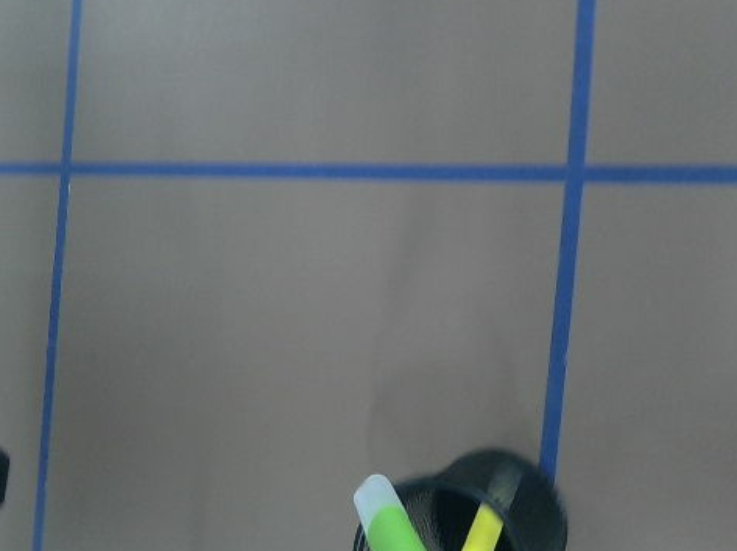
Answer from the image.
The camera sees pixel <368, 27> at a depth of 18.0 inches.
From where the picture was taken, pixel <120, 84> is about 21.5 inches away.
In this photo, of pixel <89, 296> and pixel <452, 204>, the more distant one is pixel <89, 296>.
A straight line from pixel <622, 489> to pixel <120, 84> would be 17.4 inches long.
